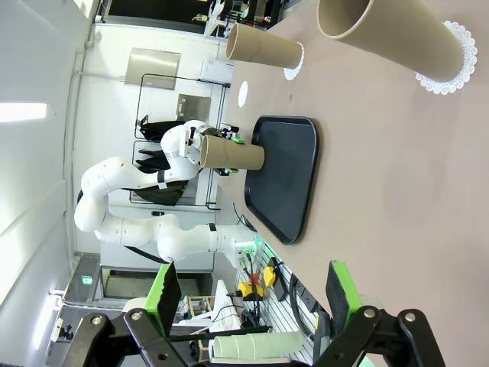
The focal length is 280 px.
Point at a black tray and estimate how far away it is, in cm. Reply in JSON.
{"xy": [277, 190], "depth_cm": 64.6}
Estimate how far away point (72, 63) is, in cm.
306.0
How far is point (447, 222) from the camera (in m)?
0.242
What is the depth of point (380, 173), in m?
0.346
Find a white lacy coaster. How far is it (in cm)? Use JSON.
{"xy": [437, 87], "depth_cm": 25.2}
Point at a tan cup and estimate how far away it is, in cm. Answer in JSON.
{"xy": [250, 45], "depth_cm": 52.3}
